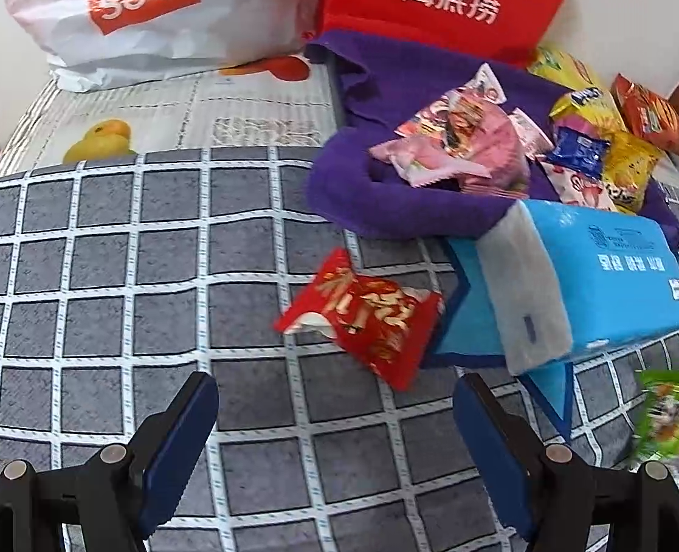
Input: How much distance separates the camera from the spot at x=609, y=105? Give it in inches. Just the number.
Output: 10.7
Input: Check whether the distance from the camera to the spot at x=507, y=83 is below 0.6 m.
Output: yes
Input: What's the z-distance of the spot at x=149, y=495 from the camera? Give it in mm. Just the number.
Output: 60
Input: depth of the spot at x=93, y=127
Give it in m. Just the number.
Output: 0.230
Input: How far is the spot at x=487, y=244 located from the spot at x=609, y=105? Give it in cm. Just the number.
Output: 24.1
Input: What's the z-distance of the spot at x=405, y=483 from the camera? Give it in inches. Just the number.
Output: 6.1
